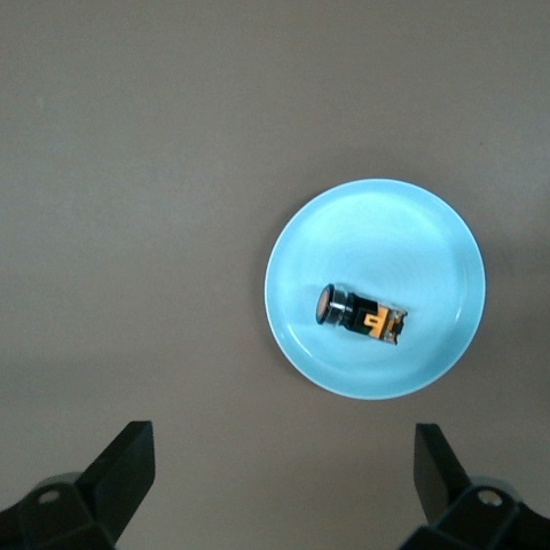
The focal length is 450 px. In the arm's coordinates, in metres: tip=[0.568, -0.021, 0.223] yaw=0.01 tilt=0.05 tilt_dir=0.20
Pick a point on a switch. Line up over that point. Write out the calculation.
Switch: at (363, 315)
Spot straight below the gripper: (287, 332)
Error right in the image ≈ 0.061 m
Error up in the image ≈ 0.018 m
Image right, in the arm's axes = (cos(yaw), sin(yaw)) = (cos(0.01), sin(0.01)) = (1.000, 0.010)
Image up, in the arm's axes = (-sin(yaw), cos(yaw)) = (-0.010, 1.000)
Move = error right · image right + error up · image up = 0.061 · (1.000, 0.010) + 0.018 · (-0.010, 1.000) = (0.061, 0.019) m
New position = tip + move = (0.568, -0.021) + (0.061, 0.019) = (0.629, -0.002) m
Length of the move = √(0.061² + 0.019²) = 0.064 m
Lined up before moving (within 0.02 m)? 0.064 ≥ 0.02, so no
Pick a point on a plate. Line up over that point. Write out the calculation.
Plate: at (427, 245)
Spot straight below the gripper: (287, 332)
Error right in the image ≈ 0.123 m
Error up in the image ≈ 0.072 m
Image right, in the arm's axes = (cos(yaw), sin(yaw)) = (cos(0.01), sin(0.01)) = (1.000, 0.010)
Image up, in the arm's axes = (-sin(yaw), cos(yaw)) = (-0.010, 1.000)
Move = error right · image right + error up · image up = 0.123 · (1.000, 0.010) + 0.072 · (-0.010, 1.000) = (0.122, 0.073) m
New position = tip + move = (0.568, -0.021) + (0.122, 0.073) = (0.690, 0.052) m
Length of the move = √(0.122² + 0.073²) = 0.142 m
Lined up before moving (within 0.02 m)? 0.142 ≥ 0.02, so no
